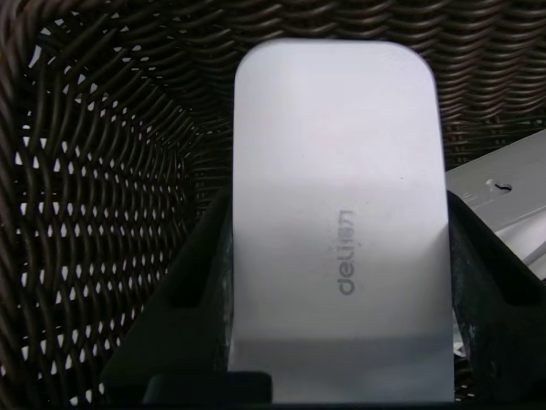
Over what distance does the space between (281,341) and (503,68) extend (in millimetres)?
155

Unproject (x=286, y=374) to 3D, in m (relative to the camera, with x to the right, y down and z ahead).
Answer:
(0.004, 0.047, 0.100)

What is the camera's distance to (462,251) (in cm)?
9.7

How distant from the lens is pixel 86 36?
13.8cm

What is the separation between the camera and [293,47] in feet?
0.373

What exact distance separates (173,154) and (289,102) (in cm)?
11.1

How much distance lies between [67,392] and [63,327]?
2.3 cm

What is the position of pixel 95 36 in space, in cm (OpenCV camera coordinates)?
(-6.5, -6.2, 14.0)

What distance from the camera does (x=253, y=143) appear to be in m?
0.110

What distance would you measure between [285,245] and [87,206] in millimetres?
92

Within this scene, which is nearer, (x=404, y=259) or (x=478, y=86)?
(x=404, y=259)

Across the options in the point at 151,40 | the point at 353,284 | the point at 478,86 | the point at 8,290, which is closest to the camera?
the point at 353,284

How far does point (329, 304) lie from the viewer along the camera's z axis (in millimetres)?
102

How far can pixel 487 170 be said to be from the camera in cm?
16.0

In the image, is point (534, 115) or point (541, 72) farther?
point (534, 115)

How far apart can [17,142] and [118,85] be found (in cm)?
4.7

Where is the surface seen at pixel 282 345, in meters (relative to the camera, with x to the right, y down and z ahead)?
(0.003, 0.039, 0.101)

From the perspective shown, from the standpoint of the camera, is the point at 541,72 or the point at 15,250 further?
the point at 541,72

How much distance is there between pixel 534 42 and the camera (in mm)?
142

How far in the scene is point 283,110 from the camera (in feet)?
0.364

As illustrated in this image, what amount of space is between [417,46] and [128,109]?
5.02 inches

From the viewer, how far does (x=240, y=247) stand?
0.106 meters

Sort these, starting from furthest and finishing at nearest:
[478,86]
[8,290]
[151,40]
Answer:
[478,86] > [151,40] > [8,290]
